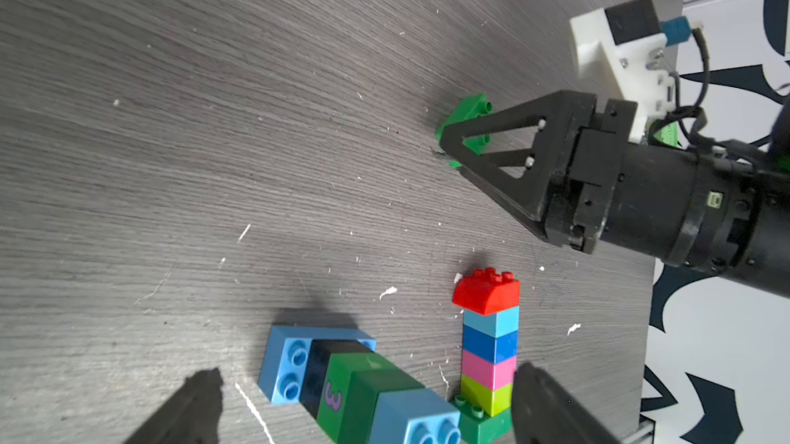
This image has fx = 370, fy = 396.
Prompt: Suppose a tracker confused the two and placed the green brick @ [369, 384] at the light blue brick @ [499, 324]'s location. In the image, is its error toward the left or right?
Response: Right

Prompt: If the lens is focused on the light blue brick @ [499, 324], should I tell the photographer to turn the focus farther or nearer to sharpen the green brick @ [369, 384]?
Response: Nearer

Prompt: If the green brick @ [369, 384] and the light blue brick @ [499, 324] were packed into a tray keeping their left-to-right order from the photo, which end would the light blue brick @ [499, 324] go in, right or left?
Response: Right

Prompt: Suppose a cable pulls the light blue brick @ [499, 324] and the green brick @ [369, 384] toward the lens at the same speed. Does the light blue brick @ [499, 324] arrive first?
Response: No

